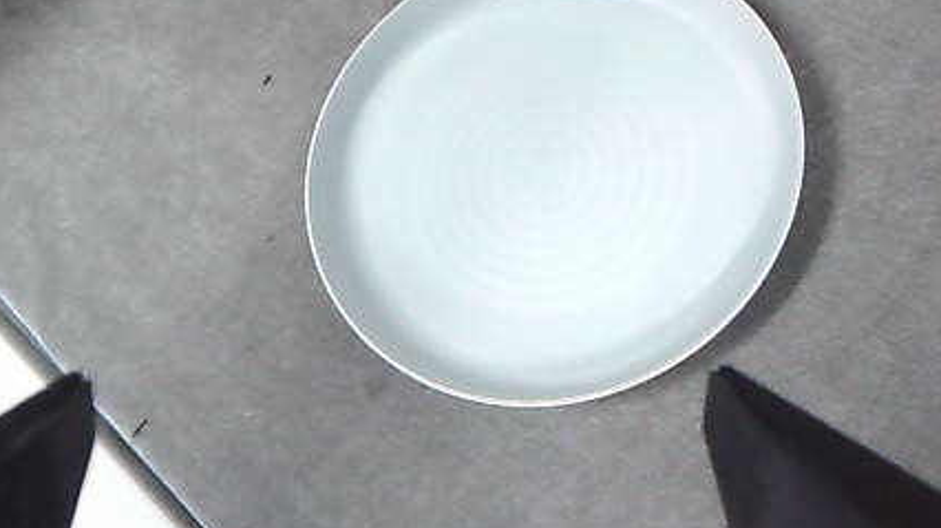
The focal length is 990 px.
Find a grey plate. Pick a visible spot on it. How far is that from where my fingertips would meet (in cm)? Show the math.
Where the fingertips would meet: at (407, 402), depth ≈ 12.3 cm
Grey plate: at (553, 166), depth ≈ 37.7 cm
Ahead = object depth - fingertip depth = 37.7 - 12.3 = 25.4 cm
Right of the fingertips ≈ 5.7 cm
Down from the fingertips ≈ -2.8 cm
Total distance = sqrt(ahead^2 + right^2 + down^2) = sqrt(25.4^2 + 5.7^2 + (-2.8)^2) = 26.2 cm
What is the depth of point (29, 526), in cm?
10.4
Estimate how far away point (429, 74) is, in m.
0.412
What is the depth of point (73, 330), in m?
0.435
